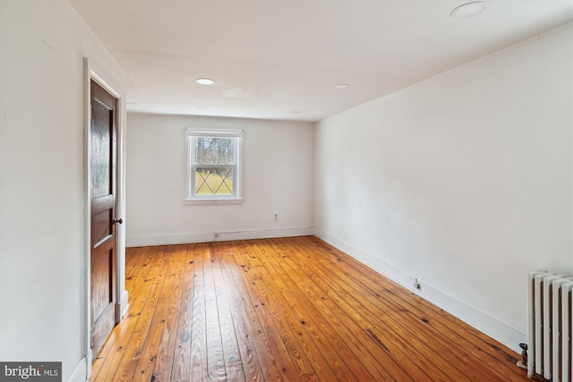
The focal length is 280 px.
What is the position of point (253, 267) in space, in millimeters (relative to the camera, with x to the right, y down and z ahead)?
(-461, 1086, 3938)

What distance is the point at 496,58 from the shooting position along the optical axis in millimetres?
2260

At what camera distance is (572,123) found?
5.90ft

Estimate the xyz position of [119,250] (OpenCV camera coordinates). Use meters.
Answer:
(-1.56, 0.56, 2.61)

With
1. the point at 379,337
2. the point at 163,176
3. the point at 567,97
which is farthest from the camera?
the point at 163,176

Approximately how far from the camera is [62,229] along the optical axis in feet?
5.04

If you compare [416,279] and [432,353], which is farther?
[416,279]

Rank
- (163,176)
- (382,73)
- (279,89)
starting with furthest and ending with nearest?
1. (163,176)
2. (279,89)
3. (382,73)

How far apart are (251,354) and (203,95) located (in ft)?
9.76

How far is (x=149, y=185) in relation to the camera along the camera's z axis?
16.5 feet

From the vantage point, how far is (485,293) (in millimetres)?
2361

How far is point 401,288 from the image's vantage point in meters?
3.27

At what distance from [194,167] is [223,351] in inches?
149

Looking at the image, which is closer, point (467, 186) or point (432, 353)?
point (432, 353)

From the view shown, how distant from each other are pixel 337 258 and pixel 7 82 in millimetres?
4067

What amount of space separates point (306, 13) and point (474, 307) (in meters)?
2.70

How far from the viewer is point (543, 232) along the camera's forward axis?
6.46 ft

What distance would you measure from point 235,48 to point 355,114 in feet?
8.42

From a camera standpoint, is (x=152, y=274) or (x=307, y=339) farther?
(x=152, y=274)

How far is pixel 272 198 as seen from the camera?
5.69 meters

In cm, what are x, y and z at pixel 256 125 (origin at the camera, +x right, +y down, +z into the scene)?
(-59, -129, 550)

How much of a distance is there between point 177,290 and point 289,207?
3021 mm

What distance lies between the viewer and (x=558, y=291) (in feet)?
5.57
